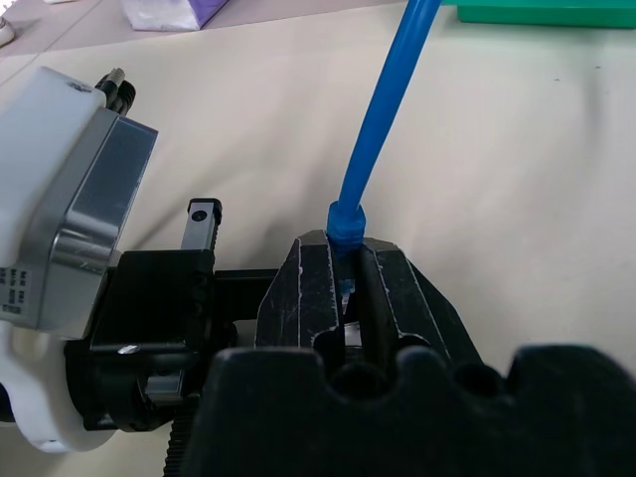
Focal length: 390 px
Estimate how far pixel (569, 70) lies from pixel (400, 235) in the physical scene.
127 millimetres
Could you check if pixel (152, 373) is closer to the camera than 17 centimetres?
Yep
